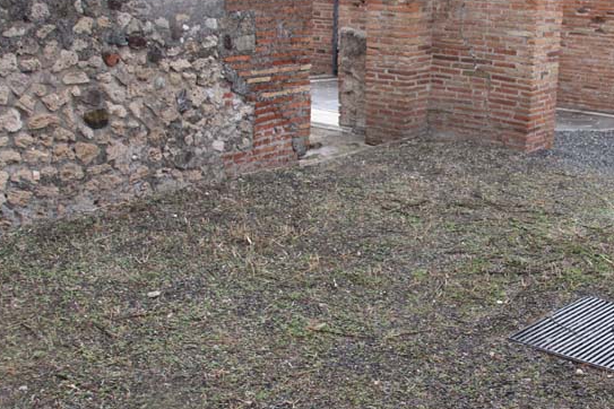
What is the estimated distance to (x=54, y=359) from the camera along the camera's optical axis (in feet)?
13.6

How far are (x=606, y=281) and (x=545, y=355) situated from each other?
1175mm

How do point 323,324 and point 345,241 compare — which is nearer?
point 323,324

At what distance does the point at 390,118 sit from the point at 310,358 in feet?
16.2

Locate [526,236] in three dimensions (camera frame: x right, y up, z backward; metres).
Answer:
(1.44, -0.21, -5.90)

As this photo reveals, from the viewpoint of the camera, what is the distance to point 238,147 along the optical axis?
7.07 m

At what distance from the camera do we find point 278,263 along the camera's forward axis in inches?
211

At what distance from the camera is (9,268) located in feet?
17.1

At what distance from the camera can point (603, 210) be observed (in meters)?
6.56

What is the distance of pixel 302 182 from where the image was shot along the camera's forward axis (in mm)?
7115

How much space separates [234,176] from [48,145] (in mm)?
1644

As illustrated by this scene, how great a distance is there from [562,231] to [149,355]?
3.05 metres

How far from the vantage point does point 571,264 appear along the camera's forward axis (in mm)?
5439

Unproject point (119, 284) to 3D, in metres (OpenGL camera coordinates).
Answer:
(-1.00, -0.43, -5.03)

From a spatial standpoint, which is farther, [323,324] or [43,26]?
[43,26]

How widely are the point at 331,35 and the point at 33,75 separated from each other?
7.94m

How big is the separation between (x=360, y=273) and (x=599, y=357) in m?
1.50

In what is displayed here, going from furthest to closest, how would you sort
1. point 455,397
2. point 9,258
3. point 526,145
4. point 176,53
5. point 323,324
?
1. point 526,145
2. point 176,53
3. point 9,258
4. point 323,324
5. point 455,397

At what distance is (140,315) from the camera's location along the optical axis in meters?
4.63

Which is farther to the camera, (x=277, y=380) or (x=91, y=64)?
(x=91, y=64)

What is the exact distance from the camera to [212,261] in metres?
5.39

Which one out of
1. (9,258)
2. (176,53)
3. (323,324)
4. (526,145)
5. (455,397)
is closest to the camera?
(455,397)

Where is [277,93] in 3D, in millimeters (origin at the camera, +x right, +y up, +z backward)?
(-226, 876, -7269)
